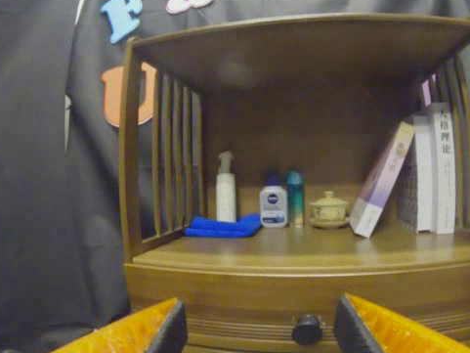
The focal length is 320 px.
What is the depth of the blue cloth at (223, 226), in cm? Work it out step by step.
Physical size ~ 15.0 cm
Edges: (183, 229), (259, 224)
Apparent size = sqrt((259 - 183)**2 + (229 - 224)**2) = 76 px
Depth = focal length * physical size / apparent size = 320 * 15.0 / 76 = 63.2 cm
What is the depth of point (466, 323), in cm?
32.1
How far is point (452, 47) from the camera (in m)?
0.431
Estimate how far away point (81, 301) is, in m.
1.037
